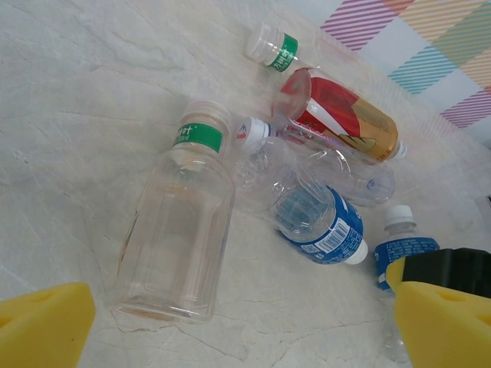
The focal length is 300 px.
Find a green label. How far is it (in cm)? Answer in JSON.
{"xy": [200, 133], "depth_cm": 22.1}
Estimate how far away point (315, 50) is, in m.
0.46
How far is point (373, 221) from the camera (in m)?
0.37
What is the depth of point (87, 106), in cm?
23.2
